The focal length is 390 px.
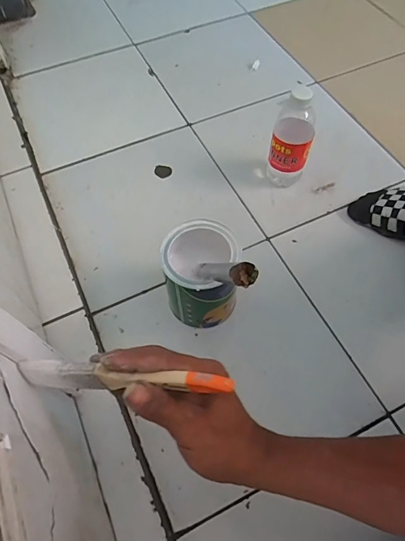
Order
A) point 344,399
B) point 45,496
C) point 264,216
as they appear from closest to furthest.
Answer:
point 45,496 → point 344,399 → point 264,216

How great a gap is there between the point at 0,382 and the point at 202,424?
0.15 metres

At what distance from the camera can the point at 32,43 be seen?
942 mm

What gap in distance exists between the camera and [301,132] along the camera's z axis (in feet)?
1.95

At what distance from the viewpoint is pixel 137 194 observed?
26.80 inches

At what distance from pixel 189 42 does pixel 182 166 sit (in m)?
0.38

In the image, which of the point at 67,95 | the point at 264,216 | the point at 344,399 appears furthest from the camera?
the point at 67,95

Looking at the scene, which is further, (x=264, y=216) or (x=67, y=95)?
(x=67, y=95)

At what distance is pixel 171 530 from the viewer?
16.97 inches

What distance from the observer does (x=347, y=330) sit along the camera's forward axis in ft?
1.81

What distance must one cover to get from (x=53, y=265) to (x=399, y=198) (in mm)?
547

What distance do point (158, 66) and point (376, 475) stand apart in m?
0.88

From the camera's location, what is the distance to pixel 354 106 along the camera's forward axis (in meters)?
0.93

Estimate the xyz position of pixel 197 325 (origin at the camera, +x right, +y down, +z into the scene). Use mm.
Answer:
(-8, 78, 552)

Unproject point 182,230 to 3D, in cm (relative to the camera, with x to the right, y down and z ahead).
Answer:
(-2.5, -5.1, 49.2)

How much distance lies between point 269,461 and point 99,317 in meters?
0.35

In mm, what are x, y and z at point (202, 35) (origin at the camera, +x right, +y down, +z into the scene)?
(-1, -567, 939)

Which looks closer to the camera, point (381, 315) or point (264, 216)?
point (381, 315)

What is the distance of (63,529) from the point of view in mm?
290

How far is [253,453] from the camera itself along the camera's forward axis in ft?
0.97

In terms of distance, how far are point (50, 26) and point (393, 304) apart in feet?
3.40

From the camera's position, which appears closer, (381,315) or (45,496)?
(45,496)

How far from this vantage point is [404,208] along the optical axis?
23.74 inches
